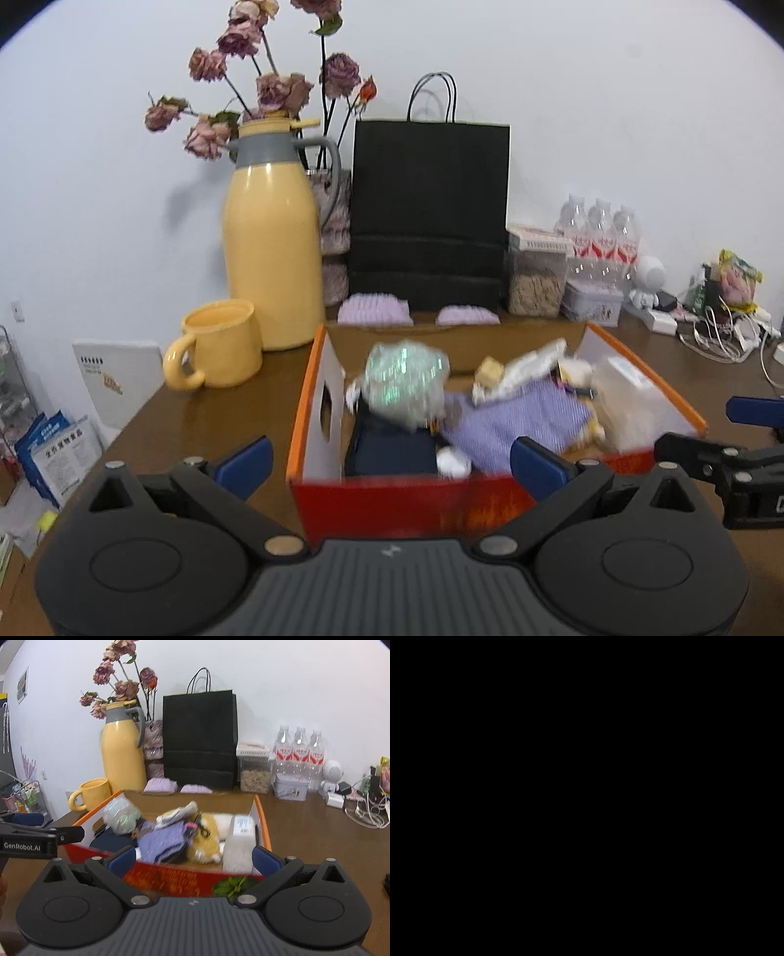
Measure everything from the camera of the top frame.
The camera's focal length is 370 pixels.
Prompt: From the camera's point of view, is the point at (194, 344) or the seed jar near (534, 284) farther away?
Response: seed jar near (534, 284)

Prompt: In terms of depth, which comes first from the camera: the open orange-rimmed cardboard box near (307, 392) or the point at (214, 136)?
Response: open orange-rimmed cardboard box near (307, 392)

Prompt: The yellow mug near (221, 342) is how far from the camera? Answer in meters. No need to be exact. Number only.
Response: 0.38

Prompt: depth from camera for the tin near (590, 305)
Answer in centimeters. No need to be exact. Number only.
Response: 58

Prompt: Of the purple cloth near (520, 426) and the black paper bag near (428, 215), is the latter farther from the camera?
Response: yes

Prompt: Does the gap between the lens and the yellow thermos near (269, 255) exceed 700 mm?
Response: no

